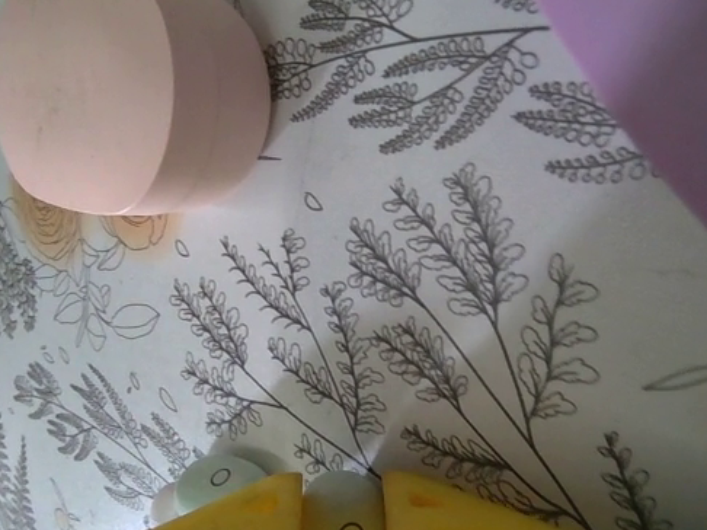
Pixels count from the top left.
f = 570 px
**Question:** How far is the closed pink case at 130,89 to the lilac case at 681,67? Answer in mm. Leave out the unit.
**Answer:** 70

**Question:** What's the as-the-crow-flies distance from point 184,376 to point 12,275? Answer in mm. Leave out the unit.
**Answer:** 84

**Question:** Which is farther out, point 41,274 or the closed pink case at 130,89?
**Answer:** point 41,274

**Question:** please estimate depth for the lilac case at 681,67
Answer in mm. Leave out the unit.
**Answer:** 43

